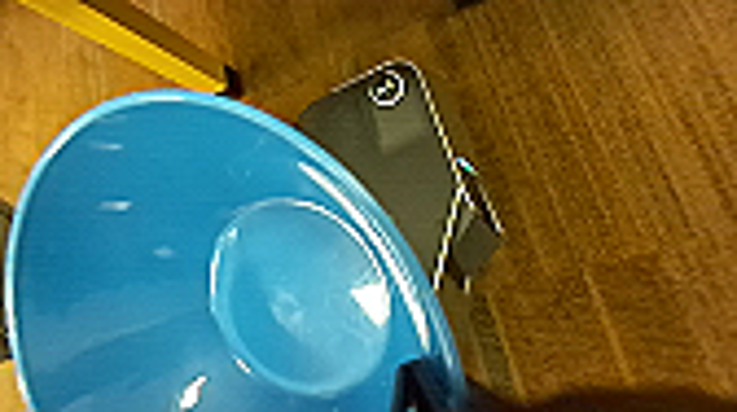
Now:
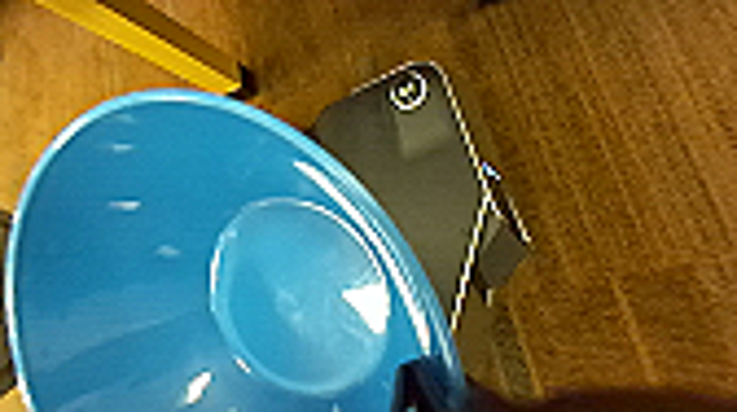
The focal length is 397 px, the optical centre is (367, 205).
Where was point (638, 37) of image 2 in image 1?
[606, 37]
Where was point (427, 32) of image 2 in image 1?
[407, 34]
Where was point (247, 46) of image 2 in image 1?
[233, 47]
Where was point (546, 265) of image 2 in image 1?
[521, 256]
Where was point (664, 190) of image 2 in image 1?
[630, 183]
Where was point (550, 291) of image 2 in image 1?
[526, 282]
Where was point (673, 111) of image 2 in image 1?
[639, 108]
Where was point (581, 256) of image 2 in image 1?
[554, 247]
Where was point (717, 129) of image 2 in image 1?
[678, 125]
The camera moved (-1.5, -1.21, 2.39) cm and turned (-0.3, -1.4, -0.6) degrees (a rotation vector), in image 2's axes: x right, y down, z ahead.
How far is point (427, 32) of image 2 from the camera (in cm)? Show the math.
Same point in image 1: (407, 34)
Lens distortion: small
Corrected for the turn = (407, 34) rotated by (0.3, 1.4, 0.6) degrees = (419, 32)
Shift in x = 419 - 427 = -8 px, too small to triangulate
Depth ≈ 87.7 cm
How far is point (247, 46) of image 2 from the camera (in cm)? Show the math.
Same point in image 1: (233, 47)
Lens distortion: small
Corrected for the turn = (233, 47) rotated by (0.3, 1.4, 0.6) degrees = (245, 45)
Shift in x = 245 - 247 = -2 px, too small to triangulate
Depth ≈ 112.5 cm
